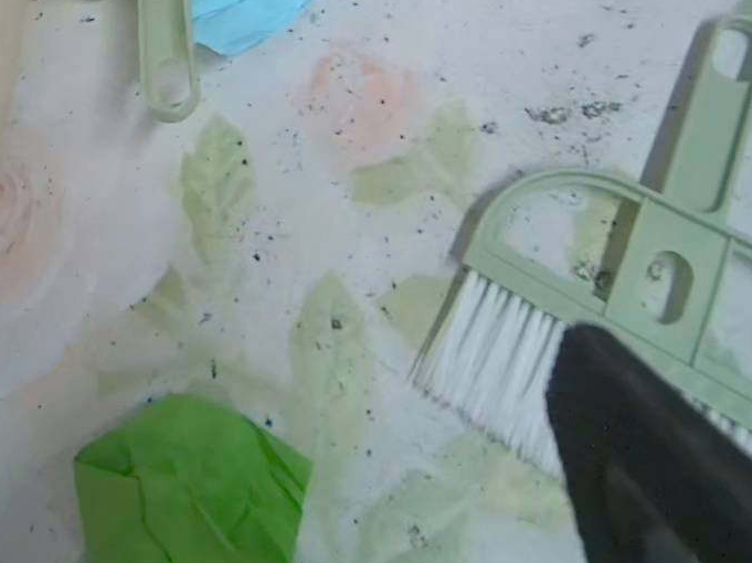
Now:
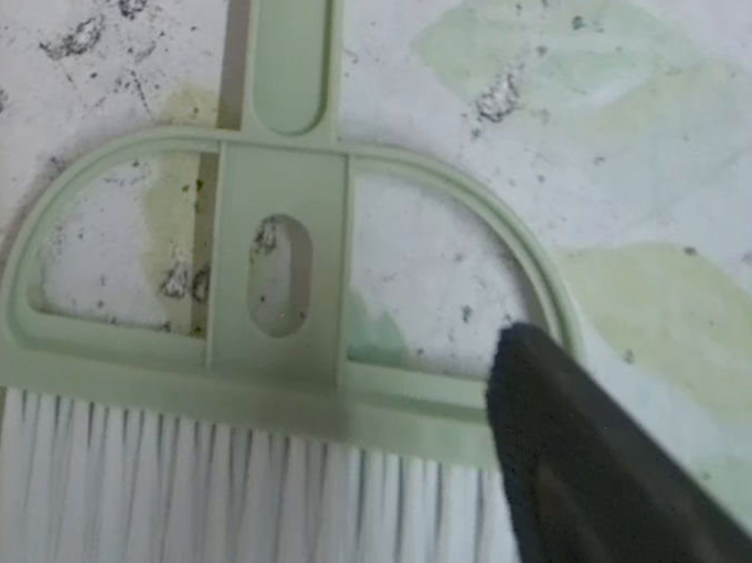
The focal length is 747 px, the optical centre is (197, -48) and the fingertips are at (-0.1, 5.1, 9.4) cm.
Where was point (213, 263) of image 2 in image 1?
[622, 262]
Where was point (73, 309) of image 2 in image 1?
[517, 253]
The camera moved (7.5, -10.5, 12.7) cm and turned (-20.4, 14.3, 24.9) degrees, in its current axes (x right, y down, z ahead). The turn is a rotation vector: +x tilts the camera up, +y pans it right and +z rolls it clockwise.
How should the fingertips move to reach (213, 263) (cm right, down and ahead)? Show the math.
Same point in image 1: (622, 262)
Lens distortion: small
Corrected for the turn = (622, 262) rotated by (20.4, -14.3, -24.9) degrees = (417, -168)
Parallax in y = -168 − 263 = -431 px
Pixels from centre = -168 − (-48) = -120 px
Depth = (focal length × move down − pixels from centre × move ahead) ÷ parallax = (747 × (-10.5) − (-120) × 12.7) ÷ (-431) = (-7843.5 − (-1524)) ÷ (-431) = -6319.5 ÷ (-431) = 14.7 cm
Right of the camera ≈ 0.3 cm
Down from the camera ≈ 5.7 cm
Offset = (right, down, depth) − fingertips = (0.3, 5.7, 14.7) − (-0.1, 5.1, 9.4) = (0.4, 0.6, 5.3) cm
Would the fingertips close on that exact spot? no
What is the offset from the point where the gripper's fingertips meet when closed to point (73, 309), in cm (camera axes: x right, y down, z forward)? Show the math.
Same point in image 1: (517, 253)
Lens distortion: small
Corrected for the turn = (517, 253) rotated by (20.4, -14.3, -24.9) degrees = (338, -136)
Parallax in y = -136 − 309 = -445 px
Pixels from centre = -136 − (-48) = -88 px
Depth = (focal length × move down − pixels from centre × move ahead) ÷ parallax = (747 × (-10.5) − (-88) × 12.7) ÷ (-445) = (-7843.5 − (-1117.6)) ÷ (-445) = -6725.9 ÷ (-445) = 15.1 cm
Right of the camera ≈ -2.5 cm
Down from the camera ≈ 6.8 cm
Offset = (right, down, depth) − fingertips = (-2.5, 6.8, 15.1) − (-0.1, 5.1, 9.4) = (-2.4, 1.7, 5.7) cm
Would the fingertips close on that exact spot? no
